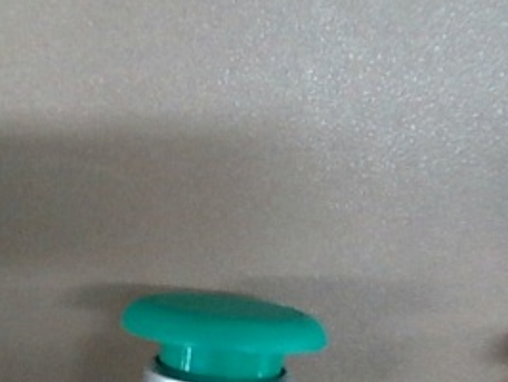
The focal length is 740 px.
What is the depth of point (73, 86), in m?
0.15
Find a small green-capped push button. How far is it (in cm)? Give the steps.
Location: (224, 339)
Edges: (148, 339), (325, 339)
Size in the image = 325 - 148 = 177 px
Physical size: about 3.2 cm
Distance = focal length * physical size / size in the image = 740 * 3.2 / 177 = 13.4 cm
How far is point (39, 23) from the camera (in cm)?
15.2
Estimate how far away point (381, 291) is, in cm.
16.9
